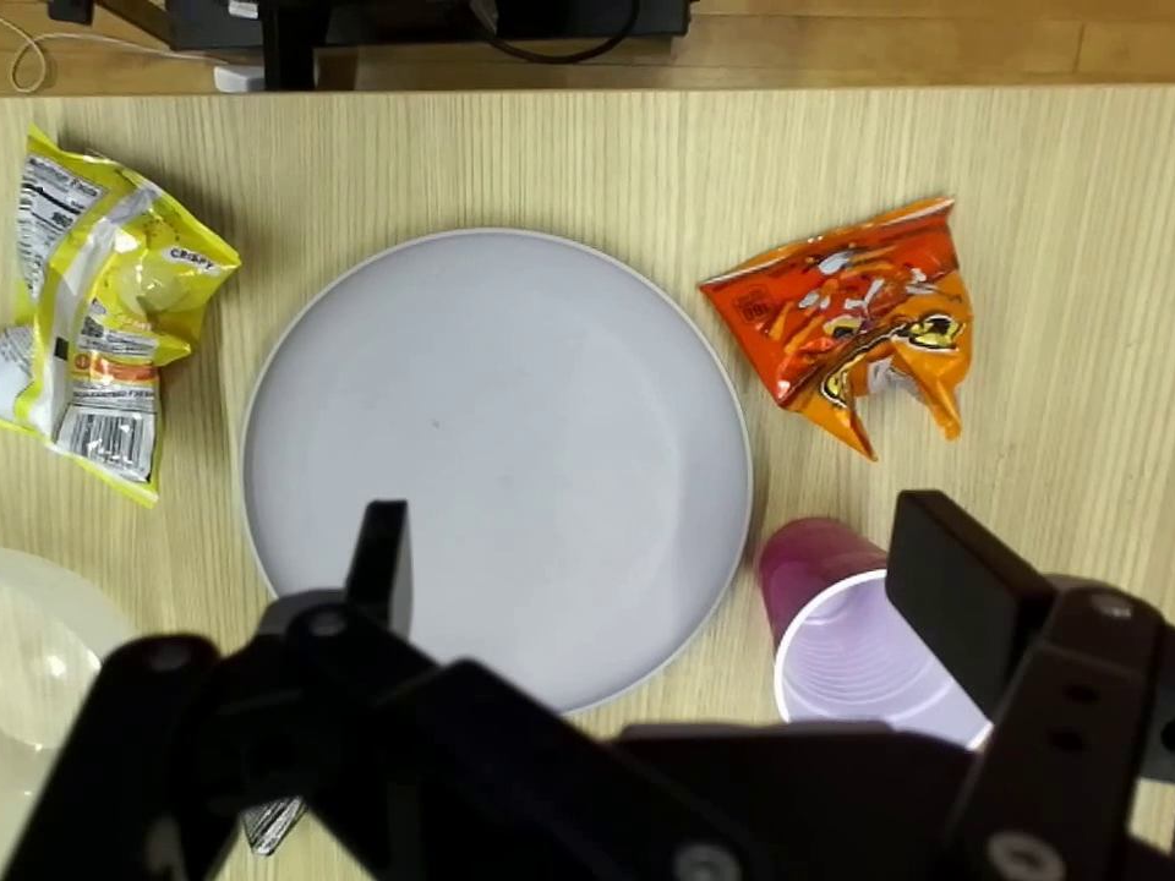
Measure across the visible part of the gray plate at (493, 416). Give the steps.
True size ~ 26.4 cm
Edge pixels: (267, 357), (744, 547)
Size in the image = sqrt((744 - 267)**2 + (547 - 357)**2) = 513 px
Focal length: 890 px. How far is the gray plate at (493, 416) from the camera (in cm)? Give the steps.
Depth = focal length * true size / size in the image = 890 * 26.4 / 513 = 45.8 cm
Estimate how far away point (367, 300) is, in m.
0.453
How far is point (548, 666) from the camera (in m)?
0.492
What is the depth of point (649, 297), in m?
0.440
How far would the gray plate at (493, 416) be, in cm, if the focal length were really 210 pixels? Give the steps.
Depth = focal length * true size / size in the image = 210 * 26.4 / 513 = 10.8 cm
